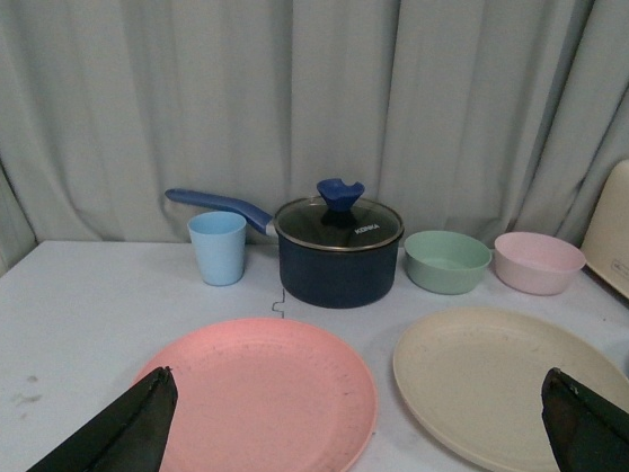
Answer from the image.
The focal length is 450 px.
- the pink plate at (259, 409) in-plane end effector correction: left: 54 mm / down: 252 mm
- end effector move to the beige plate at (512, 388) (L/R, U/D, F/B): right: 196 mm / down: 252 mm / forward: 256 mm
